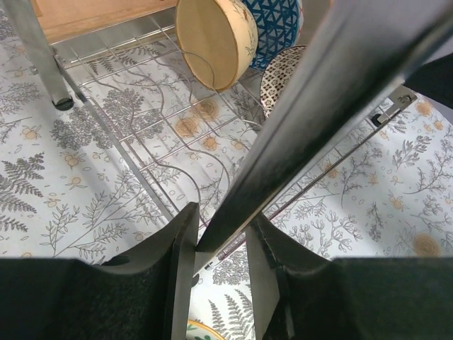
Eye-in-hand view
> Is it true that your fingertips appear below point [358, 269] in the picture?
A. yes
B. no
B
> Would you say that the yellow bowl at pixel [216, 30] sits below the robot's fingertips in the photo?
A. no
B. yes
A
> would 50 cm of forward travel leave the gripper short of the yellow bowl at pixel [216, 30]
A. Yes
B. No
B
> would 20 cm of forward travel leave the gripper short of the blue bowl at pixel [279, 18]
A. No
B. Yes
B
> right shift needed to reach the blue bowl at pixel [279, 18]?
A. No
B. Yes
B
